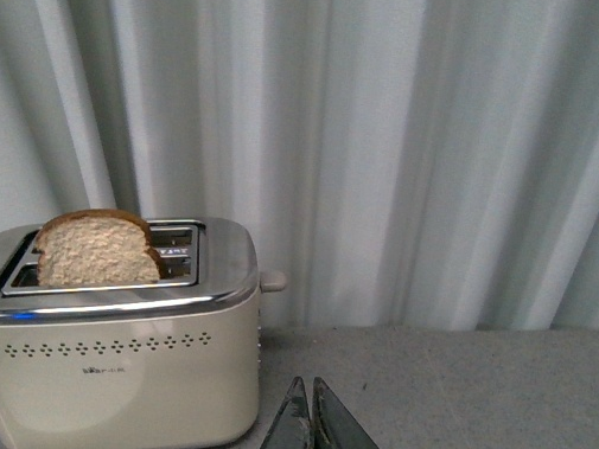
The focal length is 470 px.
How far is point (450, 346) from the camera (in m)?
0.59
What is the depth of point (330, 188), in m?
0.56
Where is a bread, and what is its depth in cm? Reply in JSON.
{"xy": [88, 245], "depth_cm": 38.0}
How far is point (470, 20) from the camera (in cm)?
45.5
